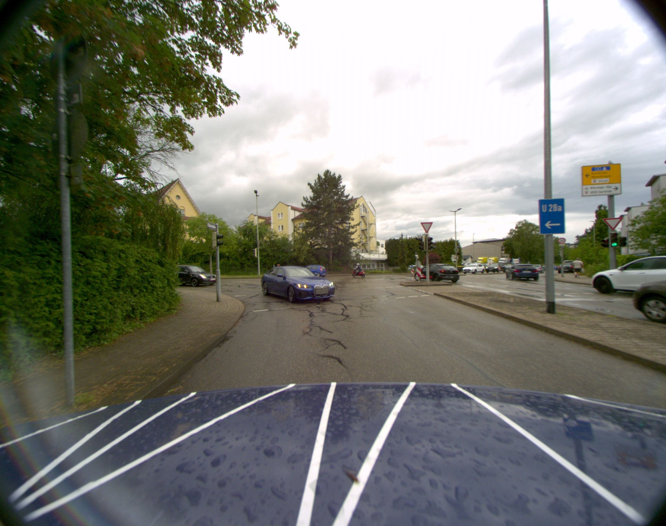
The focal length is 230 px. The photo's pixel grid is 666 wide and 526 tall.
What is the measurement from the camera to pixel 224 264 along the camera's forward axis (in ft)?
111

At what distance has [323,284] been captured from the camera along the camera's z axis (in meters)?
9.55

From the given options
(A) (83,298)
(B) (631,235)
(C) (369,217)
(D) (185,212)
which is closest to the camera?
(A) (83,298)

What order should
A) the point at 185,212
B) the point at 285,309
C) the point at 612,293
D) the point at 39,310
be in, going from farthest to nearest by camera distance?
the point at 185,212 → the point at 612,293 → the point at 285,309 → the point at 39,310

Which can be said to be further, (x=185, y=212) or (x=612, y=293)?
(x=185, y=212)

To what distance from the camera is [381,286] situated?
1552 centimetres

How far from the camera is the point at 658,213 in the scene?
1224 cm

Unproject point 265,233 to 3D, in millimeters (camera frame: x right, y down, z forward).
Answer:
(-10497, -4942, 35590)

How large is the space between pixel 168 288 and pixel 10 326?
12.7 feet

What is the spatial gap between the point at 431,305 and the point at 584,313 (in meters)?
4.15

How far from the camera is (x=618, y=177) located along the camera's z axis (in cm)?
1340

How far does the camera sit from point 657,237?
13302mm

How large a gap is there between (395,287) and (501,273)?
29346 mm

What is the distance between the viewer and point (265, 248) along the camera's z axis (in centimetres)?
3367

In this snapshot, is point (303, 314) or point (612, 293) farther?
point (612, 293)

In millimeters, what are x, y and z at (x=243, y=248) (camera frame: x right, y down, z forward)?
(-13198, -2453, 33926)

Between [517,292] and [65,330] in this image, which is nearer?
[65,330]

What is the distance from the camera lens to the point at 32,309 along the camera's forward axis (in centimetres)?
327

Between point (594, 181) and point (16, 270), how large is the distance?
74.3ft

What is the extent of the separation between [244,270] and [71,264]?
32.5 meters

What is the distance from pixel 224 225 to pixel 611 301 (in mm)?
26468

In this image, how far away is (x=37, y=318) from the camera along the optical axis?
333 centimetres

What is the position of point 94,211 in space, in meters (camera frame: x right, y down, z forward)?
(-3.65, -0.82, 3.56)
